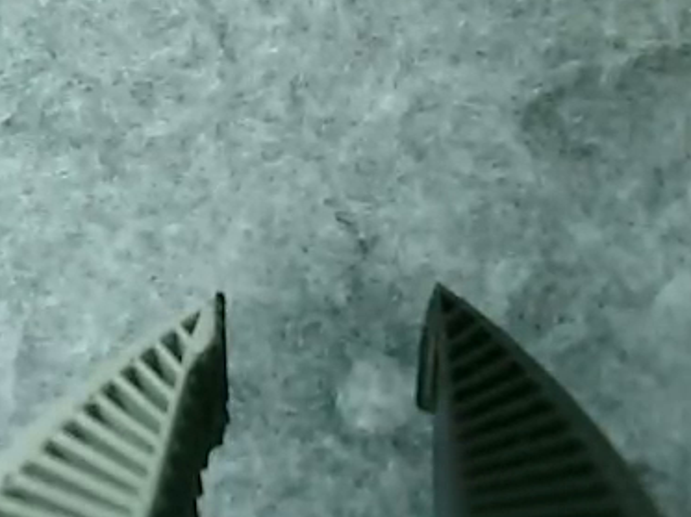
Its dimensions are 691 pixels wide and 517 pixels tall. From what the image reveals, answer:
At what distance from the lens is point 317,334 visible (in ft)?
0.461

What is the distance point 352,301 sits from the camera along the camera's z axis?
0.141m

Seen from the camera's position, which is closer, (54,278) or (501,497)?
(501,497)

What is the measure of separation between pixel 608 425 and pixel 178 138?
0.087 m

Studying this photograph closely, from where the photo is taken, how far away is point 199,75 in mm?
148

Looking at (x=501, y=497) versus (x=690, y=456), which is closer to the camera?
(x=501, y=497)

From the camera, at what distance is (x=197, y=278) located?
0.467 feet

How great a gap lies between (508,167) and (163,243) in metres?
0.061

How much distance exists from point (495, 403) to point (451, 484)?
1.5 cm

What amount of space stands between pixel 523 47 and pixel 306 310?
60mm

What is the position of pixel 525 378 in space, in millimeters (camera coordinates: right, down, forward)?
(23, 16, 110)

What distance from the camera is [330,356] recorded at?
140mm

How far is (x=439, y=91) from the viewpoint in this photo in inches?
5.78

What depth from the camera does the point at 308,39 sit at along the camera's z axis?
14.9 cm

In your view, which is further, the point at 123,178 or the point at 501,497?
the point at 123,178

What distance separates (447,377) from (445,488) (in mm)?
19

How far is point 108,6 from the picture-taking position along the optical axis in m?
0.151

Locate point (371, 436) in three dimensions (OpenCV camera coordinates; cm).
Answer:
(0.4, 2.9, 13.8)

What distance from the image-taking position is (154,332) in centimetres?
11.9

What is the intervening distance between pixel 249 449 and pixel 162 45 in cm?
7.3

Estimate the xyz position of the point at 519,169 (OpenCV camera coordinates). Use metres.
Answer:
(0.030, -0.015, 0.144)
